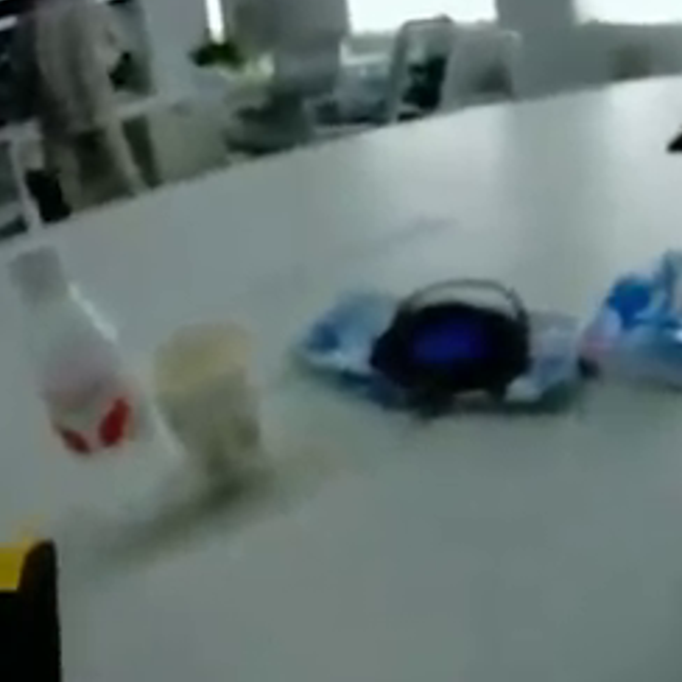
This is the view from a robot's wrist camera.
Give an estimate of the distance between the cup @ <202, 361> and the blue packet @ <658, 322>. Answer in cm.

30.0 cm

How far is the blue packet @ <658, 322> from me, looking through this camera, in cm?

38.6 cm

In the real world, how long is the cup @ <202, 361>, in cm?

10.0 cm

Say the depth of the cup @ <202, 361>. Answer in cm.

32.9 cm

